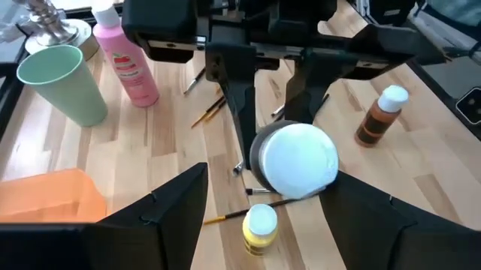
From the wrist camera's view, if the gripper slides right, is it moving away from or toward the cup at column 52, row 70?
away from
If only the gripper can be moved, which way, right or left, should it go in the camera image to line up with the magenta bottle at column 124, row 55?
left
If a visual-servo error is the cup at column 52, row 70's pixel position minus the white cap at column 394, row 96's, does the x part of that error point left or right?
left
Suppose you trimmed away the left half of the picture. Would most of the magenta bottle at column 124, row 55 remain?
no
A vertical partition drawn in the image halfway between the yellow bottle at column 259, row 224 and the white cap at column 394, row 96 splits the picture in two. Which part holds the white cap at column 394, row 96: left or right?
right
Counting pixel rows from the top of the image, which of the yellow bottle at column 259, row 224 or the magenta bottle at column 124, row 55 has the higher row index?
the yellow bottle
